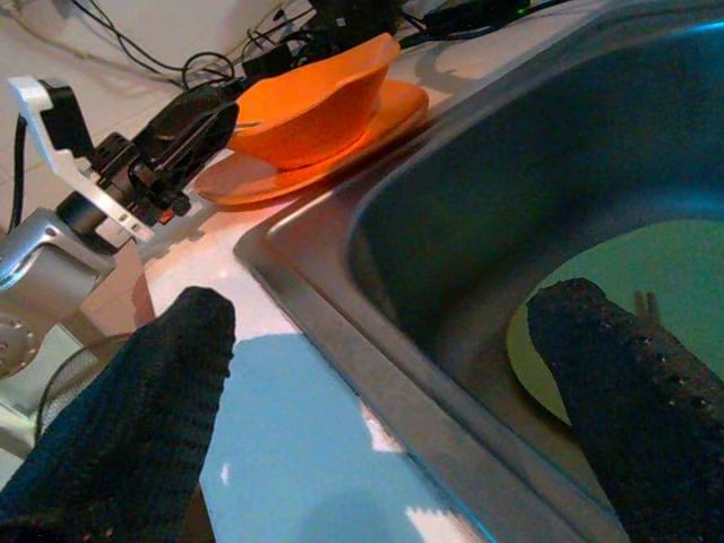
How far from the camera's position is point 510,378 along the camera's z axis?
355 millimetres

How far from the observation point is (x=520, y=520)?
0.397 feet

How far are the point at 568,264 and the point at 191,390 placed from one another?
40.2cm

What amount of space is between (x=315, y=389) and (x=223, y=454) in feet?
0.150

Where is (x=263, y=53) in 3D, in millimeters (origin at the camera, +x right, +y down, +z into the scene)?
(-148, -302, 651)

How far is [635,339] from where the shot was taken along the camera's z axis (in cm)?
7.2

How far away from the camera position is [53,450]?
0.190 ft

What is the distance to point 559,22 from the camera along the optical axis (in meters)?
0.470

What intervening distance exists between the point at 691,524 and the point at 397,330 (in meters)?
0.156

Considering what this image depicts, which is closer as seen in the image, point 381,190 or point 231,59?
point 381,190

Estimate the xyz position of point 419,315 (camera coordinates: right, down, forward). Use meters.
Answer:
(0.044, 0.042, 0.374)

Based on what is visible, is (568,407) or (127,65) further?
(127,65)

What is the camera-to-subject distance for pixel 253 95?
45.8 centimetres

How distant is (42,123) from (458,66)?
15.07 inches

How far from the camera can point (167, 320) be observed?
0.082 m

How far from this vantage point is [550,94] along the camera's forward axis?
37.8 centimetres

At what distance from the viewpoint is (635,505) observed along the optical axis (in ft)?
0.230

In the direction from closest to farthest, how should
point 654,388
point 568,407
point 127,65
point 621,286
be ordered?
point 654,388, point 568,407, point 621,286, point 127,65

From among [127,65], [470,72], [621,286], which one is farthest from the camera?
[127,65]

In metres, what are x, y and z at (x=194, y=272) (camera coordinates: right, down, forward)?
(-0.126, 0.006, 0.331)

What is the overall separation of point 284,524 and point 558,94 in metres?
0.374

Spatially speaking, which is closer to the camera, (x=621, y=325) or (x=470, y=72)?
(x=621, y=325)

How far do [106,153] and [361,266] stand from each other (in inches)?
7.43
